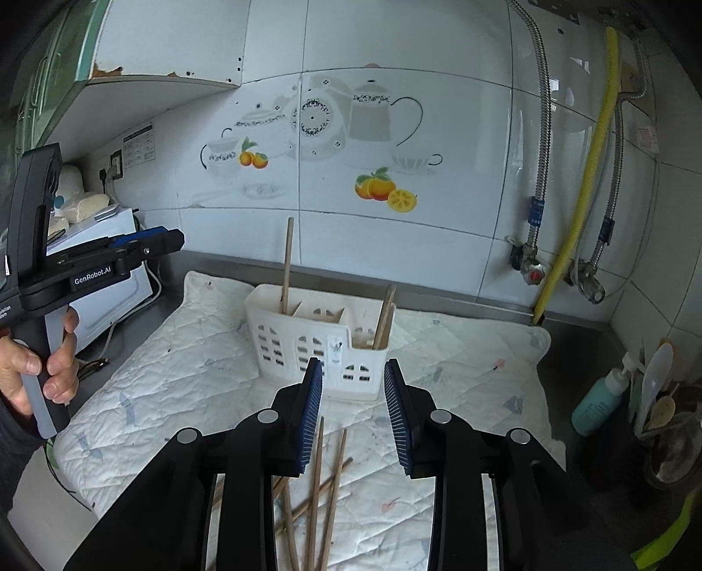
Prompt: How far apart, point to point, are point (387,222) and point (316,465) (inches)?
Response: 14.5

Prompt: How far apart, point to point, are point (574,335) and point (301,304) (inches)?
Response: 19.7

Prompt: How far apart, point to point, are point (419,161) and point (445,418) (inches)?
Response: 14.9

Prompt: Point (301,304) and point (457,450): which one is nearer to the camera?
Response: point (457,450)

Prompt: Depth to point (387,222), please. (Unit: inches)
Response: 16.5

